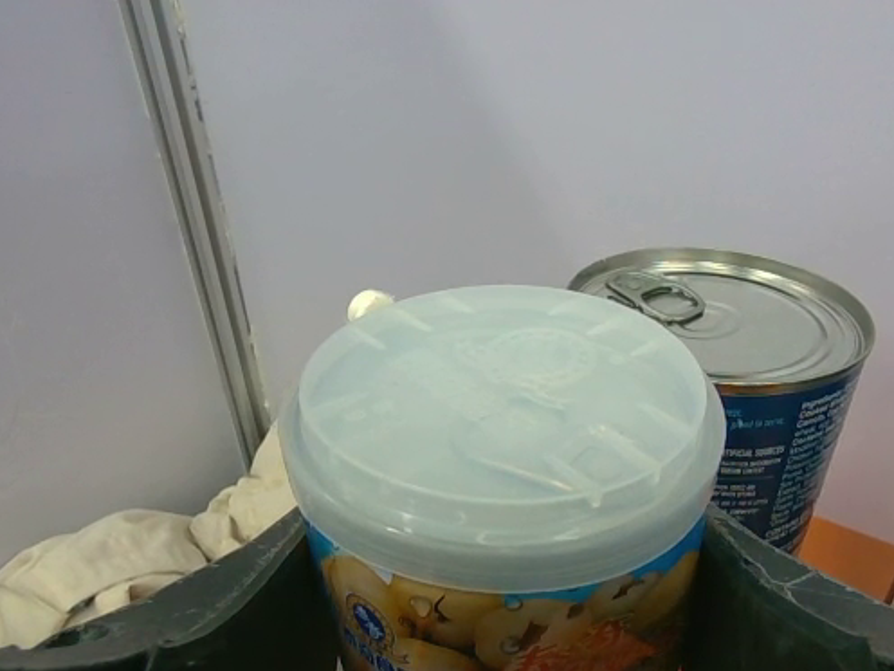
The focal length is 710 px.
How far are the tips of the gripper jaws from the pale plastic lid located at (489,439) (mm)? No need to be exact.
~58 mm.

